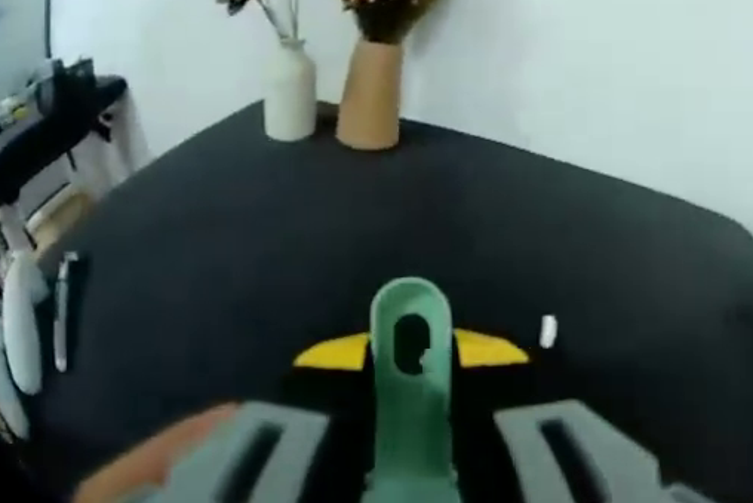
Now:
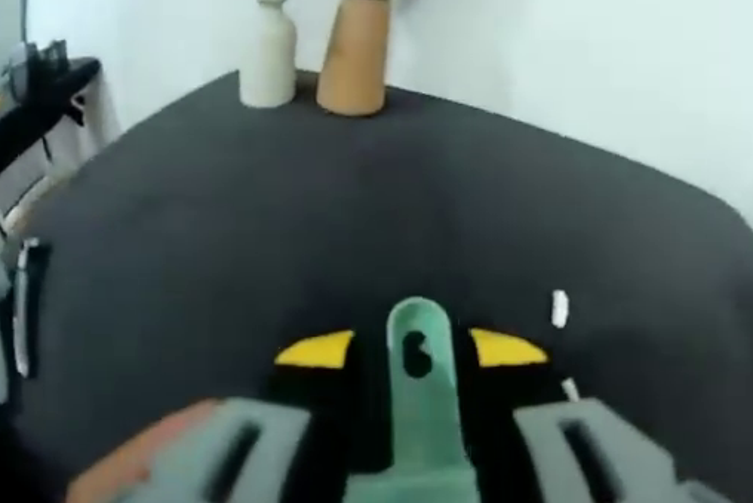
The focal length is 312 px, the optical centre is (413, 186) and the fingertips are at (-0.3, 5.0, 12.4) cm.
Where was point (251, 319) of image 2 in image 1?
[273, 328]
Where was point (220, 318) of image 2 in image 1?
[245, 327]
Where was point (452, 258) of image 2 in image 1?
[457, 280]
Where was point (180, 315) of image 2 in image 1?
[209, 324]
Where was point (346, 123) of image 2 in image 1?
[363, 157]
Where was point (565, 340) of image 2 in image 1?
[559, 354]
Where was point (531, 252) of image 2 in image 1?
[532, 275]
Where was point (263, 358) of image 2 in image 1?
[282, 360]
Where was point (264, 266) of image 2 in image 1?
[287, 284]
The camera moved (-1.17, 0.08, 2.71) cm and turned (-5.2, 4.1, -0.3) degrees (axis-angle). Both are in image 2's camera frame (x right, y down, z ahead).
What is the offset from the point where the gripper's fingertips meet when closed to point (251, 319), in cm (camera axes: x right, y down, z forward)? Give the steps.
Same point in image 1: (273, 328)
Lens distortion: too large to triangulate
Depth by eye ≈ 14.5 cm
Right of the camera ≈ -9.0 cm
Down from the camera ≈ 7.4 cm
Offset = (right, down, depth) − fingertips = (-9.0, 7.4, 14.5) − (-0.3, 5.0, 12.4) = (-8.7, 2.4, 2.1) cm
Is that point where the fingertips would close? no
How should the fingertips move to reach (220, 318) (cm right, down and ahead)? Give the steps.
Same point in image 1: (245, 327)
Lens distortion: too large to triangulate
Depth by eye ≈ 13.9 cm
Right of the camera ≈ -10.8 cm
Down from the camera ≈ 7.4 cm
Offset = (right, down, depth) − fingertips = (-10.8, 7.4, 13.9) − (-0.3, 5.0, 12.4) = (-10.5, 2.4, 1.5) cm
Is that point where the fingertips would close? no
